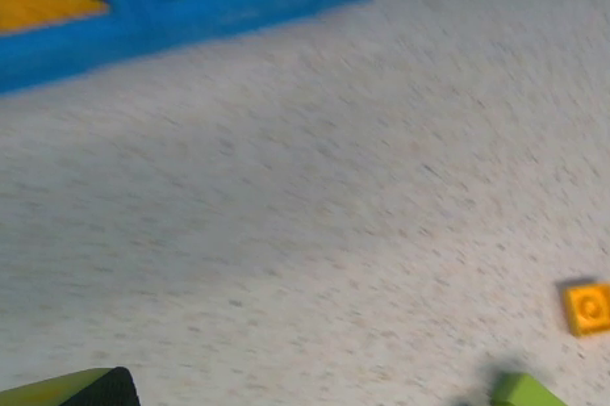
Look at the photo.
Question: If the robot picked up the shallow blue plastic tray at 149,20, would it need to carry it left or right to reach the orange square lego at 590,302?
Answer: right

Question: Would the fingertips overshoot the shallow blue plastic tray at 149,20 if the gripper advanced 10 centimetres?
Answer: no

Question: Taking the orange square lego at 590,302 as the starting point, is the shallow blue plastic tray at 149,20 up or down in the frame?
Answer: up

